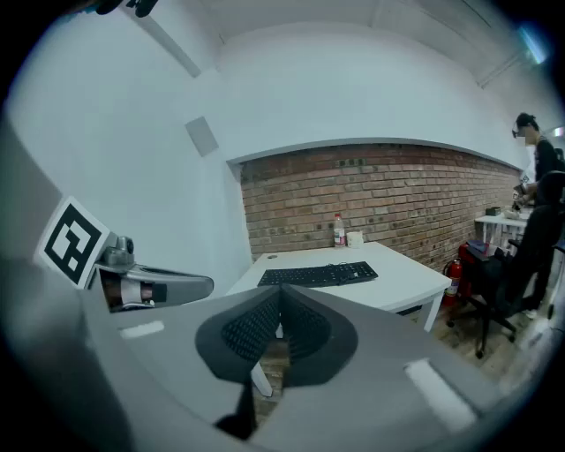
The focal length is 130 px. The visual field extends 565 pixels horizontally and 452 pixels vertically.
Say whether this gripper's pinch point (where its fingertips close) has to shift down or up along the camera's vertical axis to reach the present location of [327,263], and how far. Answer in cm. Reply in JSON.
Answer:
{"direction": "down", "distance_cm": 15.0}

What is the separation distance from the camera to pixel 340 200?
0.832 m

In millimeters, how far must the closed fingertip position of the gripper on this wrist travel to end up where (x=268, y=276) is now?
457

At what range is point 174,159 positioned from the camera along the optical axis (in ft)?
1.728

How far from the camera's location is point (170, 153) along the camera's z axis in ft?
1.654

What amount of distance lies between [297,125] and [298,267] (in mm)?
784

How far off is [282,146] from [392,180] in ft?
2.549

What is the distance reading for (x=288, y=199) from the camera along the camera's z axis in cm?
88.5

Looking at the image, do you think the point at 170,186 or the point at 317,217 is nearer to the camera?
the point at 170,186

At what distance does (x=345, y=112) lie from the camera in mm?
623

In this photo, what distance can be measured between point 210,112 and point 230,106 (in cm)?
14.2

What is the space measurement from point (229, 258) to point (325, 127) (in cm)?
95.0

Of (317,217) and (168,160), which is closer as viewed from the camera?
(168,160)

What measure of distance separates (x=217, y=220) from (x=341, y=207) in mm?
781

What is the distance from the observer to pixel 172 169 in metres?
0.520

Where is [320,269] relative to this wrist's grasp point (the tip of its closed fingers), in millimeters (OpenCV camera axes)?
(162, 139, 411)

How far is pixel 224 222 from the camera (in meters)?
0.745

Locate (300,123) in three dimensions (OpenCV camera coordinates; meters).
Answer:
(0.103, -0.579, 0.671)

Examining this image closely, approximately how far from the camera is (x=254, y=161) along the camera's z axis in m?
0.895

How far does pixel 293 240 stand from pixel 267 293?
2.684 feet

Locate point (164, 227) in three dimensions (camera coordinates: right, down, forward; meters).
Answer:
(-0.509, 0.021, 0.467)

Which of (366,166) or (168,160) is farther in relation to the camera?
(366,166)

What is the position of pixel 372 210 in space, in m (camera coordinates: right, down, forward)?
(0.599, -0.081, 0.802)

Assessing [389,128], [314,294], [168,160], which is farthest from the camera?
[389,128]

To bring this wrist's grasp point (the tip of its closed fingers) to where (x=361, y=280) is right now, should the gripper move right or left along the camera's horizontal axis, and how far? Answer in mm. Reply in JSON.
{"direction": "right", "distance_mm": 279}

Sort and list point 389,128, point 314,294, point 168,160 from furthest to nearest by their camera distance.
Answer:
point 389,128 → point 168,160 → point 314,294

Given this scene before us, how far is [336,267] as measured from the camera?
515 millimetres
